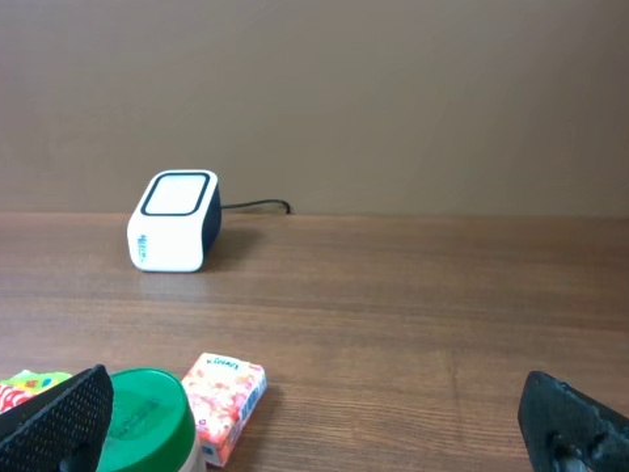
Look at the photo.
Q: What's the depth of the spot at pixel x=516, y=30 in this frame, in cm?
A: 50.4 cm.
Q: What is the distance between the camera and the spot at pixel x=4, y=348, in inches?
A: 15.5 in.
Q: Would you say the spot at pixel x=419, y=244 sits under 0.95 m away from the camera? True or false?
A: True.
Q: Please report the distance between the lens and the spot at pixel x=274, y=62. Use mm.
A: 551 mm.
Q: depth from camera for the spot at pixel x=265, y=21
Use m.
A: 0.530 m.
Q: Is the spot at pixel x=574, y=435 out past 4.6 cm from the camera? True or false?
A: True.
